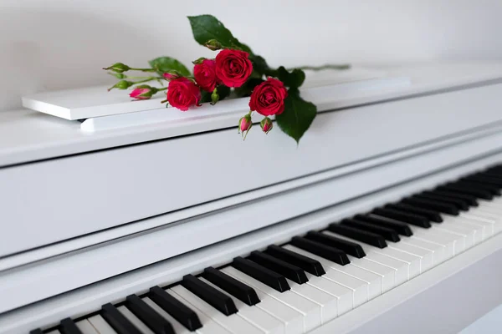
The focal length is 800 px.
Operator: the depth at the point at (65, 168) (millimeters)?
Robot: 866 mm.
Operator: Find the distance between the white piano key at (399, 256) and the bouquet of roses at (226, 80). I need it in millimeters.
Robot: 311 mm.
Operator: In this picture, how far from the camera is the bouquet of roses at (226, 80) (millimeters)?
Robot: 965 mm.
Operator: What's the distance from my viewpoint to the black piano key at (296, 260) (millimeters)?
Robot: 999 mm.
